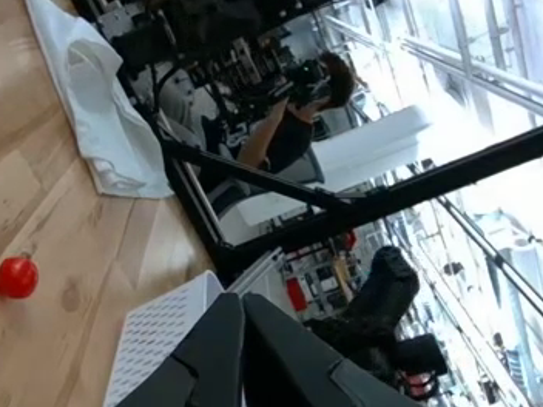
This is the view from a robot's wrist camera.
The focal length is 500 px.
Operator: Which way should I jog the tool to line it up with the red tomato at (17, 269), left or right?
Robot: left
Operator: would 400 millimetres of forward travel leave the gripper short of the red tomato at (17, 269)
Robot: Nope.
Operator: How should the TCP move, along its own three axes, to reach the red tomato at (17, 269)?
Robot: 124 millimetres to the left, then 68 millimetres down, then 180 millimetres forward.
